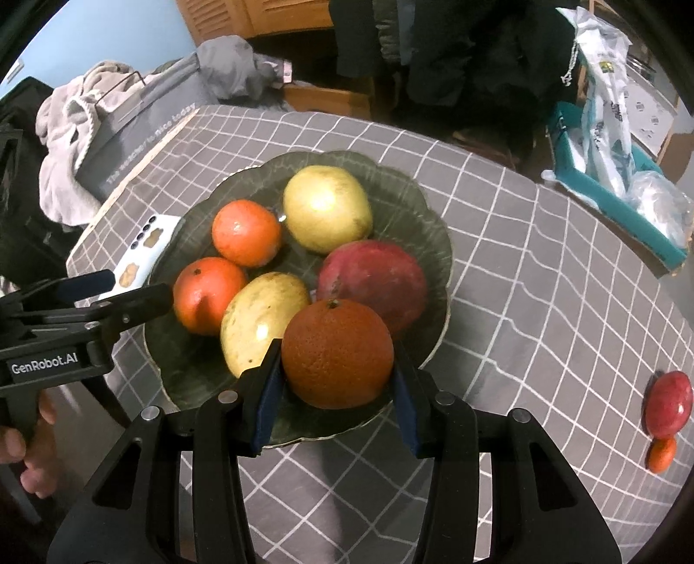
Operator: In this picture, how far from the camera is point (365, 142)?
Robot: ~266 millimeters
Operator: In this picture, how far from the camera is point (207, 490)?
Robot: ~40 millimeters
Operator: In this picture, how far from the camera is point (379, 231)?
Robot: ~216 millimeters
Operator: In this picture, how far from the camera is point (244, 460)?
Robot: ~156 millimeters
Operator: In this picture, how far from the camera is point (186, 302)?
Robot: ~175 millimeters
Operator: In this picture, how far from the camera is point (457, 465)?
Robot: ~47 millimeters
